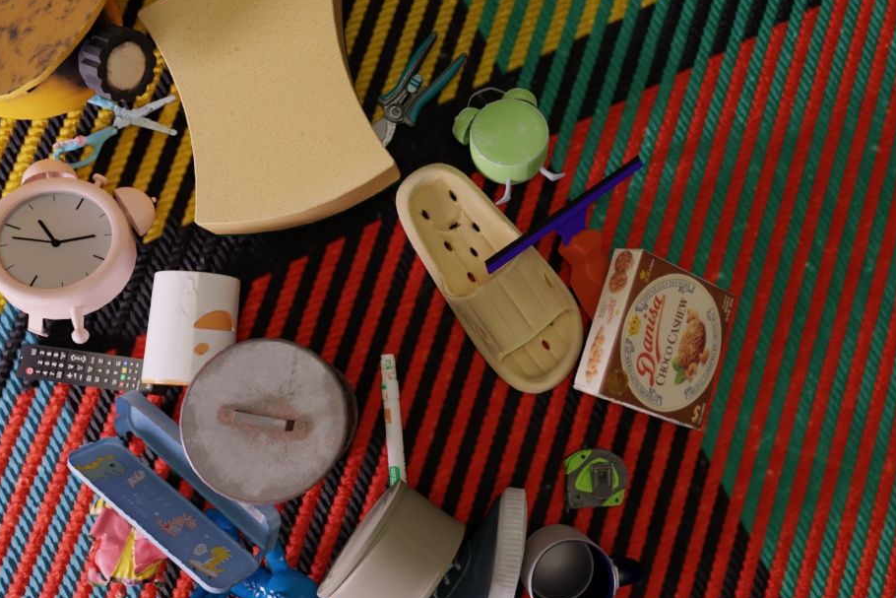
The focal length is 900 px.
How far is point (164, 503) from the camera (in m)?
0.778
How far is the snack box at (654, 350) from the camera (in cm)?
88.6
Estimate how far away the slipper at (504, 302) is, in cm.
89.8
